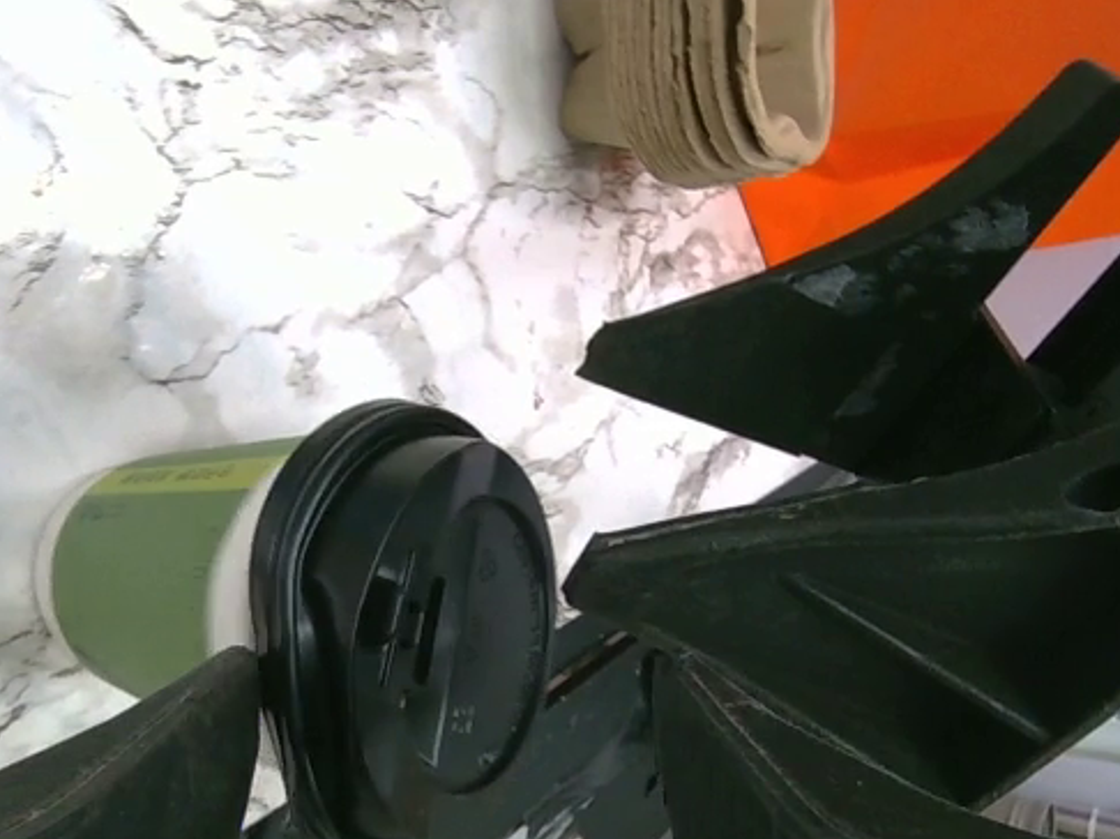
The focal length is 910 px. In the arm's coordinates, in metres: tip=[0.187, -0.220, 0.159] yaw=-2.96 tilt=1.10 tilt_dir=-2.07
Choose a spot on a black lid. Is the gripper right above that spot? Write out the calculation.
Black lid: pixel (409, 646)
Going straight down, the gripper lands at: (401, 655)
Error right in the image ≈ 0.002 m
Error up in the image ≈ 0.002 m
Image right, in the arm's axes = (cos(yaw), sin(yaw)) = (cos(-2.96), sin(-2.96)) = (-0.984, -0.181)
Image up, in the arm's axes = (-sin(yaw), cos(yaw)) = (0.181, -0.984)
Move = error right × image right + error up × image up = 0.002 × (-0.984, -0.181) + 0.002 × (0.181, -0.984) = (-0.002, -0.002) m
New position = tip + move = (0.187, -0.220) + (-0.002, -0.002) = (0.185, -0.222) m
Distance to move = √((-0.002)² + (-0.002)²) = 0.003 m
Lined up (within 0.02 m)? 0.003 < 0.02, so yes
